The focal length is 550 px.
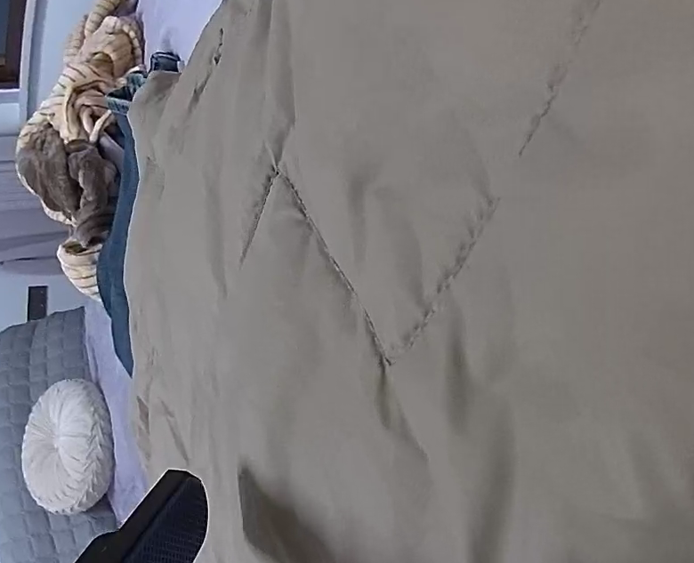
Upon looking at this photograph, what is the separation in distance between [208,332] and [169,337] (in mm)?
46

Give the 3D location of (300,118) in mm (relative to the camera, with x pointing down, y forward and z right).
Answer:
(-32, 104, -10)

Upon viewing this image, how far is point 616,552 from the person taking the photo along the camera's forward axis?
0.158 feet

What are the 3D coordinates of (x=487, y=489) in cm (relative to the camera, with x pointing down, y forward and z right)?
(2.6, 6.4, 1.7)

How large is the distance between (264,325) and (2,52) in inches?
82.78

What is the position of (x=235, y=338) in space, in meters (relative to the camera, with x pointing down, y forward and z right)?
(0.013, 0.128, -0.027)

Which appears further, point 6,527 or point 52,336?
point 52,336

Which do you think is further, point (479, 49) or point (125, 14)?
point (125, 14)

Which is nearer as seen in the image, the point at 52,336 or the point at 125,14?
the point at 125,14

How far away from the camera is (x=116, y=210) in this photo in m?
0.668

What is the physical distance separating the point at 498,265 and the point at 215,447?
0.345ft

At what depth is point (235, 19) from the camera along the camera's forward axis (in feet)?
0.471

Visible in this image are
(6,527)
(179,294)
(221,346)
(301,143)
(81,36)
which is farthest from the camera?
(6,527)

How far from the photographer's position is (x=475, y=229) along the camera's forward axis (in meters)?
0.068

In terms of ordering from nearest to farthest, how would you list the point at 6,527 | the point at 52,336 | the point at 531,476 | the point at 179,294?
the point at 531,476
the point at 179,294
the point at 6,527
the point at 52,336

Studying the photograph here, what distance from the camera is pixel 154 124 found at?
246 millimetres

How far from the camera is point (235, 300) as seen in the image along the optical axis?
0.129m

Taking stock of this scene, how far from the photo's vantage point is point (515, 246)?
62mm

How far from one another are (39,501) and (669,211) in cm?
161.1

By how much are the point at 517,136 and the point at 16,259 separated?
98.21 inches

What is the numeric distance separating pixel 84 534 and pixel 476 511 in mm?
1571

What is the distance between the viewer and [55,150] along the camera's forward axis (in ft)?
2.510

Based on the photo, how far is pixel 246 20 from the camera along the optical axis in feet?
0.441
